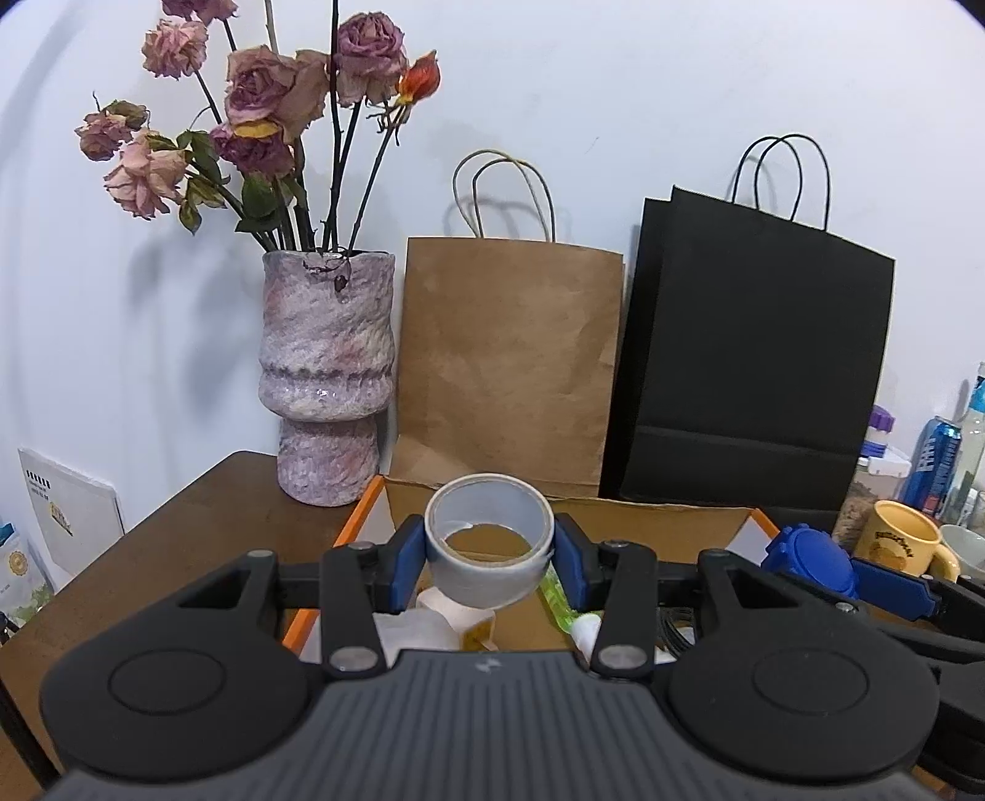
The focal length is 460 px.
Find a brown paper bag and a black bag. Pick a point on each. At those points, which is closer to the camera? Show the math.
Brown paper bag: at (511, 329), depth: about 40.8 cm
Black bag: at (757, 321), depth: about 33.6 cm
Compare the depths: 33.6 < 40.8
Answer: black bag
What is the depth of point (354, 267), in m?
0.355
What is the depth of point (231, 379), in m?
0.520
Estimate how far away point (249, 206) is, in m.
0.336
